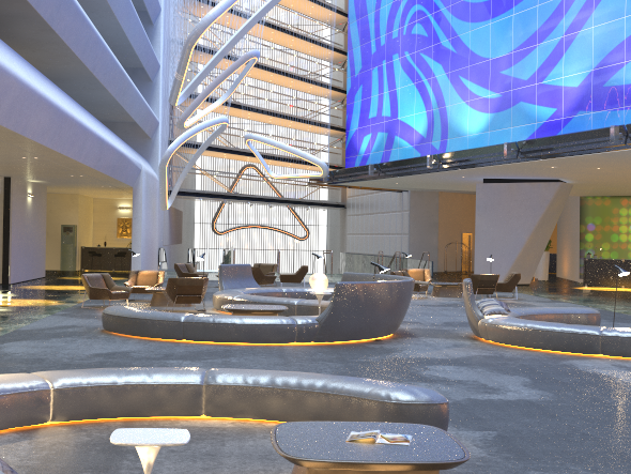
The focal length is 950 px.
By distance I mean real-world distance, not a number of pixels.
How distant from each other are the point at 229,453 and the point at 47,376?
194cm

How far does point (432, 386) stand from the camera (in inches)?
428

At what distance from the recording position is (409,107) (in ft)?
130

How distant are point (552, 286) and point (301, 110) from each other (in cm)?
2618

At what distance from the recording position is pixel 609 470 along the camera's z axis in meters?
7.13

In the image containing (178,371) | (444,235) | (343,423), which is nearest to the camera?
(343,423)

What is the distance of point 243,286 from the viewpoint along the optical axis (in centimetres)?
2301

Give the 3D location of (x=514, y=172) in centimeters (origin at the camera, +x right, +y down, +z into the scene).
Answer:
(721, -233, 3506)

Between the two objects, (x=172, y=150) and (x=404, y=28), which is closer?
(x=172, y=150)

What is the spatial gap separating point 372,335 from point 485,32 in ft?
70.3

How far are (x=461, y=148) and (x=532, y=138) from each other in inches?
175

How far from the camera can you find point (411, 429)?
253 inches

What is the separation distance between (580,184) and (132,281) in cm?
2137

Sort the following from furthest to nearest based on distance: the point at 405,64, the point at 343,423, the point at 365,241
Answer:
the point at 365,241 > the point at 405,64 > the point at 343,423

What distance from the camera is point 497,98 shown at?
33.5 m

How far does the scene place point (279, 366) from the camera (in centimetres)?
1219

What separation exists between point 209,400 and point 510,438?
2.61 metres

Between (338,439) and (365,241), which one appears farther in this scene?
(365,241)

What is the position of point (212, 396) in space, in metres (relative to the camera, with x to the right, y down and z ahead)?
(-0.92, 1.42, 8.40)

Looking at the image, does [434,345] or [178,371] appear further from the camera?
[434,345]

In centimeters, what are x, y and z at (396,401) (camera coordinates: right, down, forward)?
(65, 134, 777)

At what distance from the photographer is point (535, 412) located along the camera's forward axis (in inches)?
371

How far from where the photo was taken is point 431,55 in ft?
124
